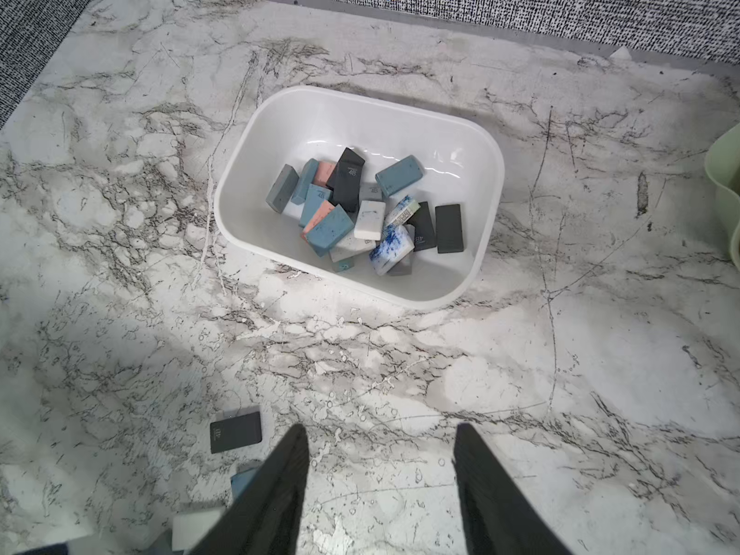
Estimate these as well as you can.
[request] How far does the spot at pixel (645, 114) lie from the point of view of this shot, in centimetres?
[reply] roughly 31.2 cm
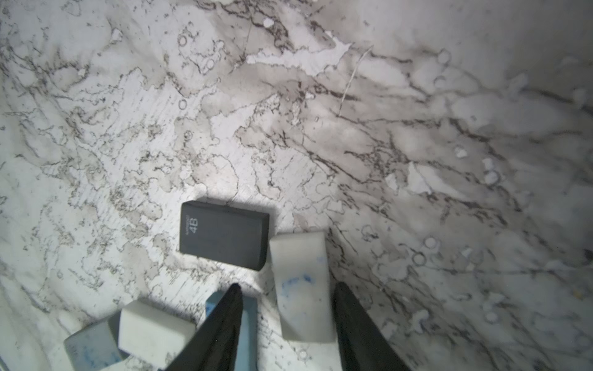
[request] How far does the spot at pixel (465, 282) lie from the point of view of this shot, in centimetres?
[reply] roughly 8.7 cm
